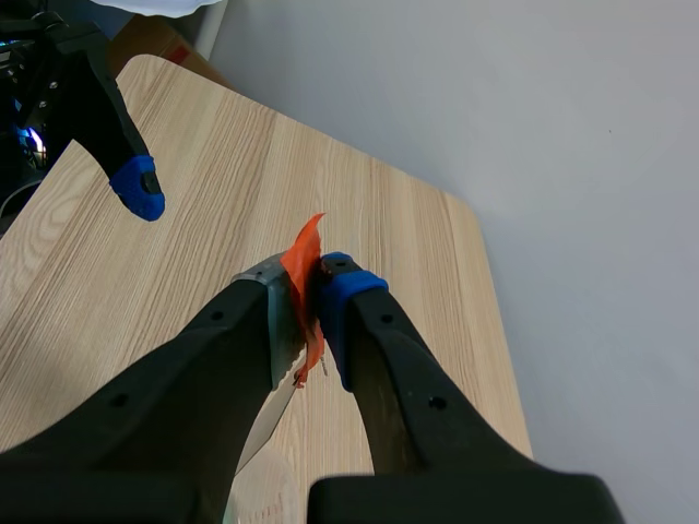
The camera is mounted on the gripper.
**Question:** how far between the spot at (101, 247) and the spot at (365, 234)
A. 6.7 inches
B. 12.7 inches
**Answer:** B

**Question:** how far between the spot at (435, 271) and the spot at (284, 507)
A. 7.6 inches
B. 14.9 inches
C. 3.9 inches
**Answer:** B

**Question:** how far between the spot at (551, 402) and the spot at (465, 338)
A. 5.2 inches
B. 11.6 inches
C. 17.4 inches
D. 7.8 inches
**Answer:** C

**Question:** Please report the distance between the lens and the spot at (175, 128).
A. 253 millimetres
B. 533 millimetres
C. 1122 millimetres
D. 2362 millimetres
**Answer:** B

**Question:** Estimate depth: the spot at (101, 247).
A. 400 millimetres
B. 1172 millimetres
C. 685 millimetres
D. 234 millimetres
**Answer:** A

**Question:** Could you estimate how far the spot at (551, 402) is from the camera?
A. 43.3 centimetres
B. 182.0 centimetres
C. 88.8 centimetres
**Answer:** C

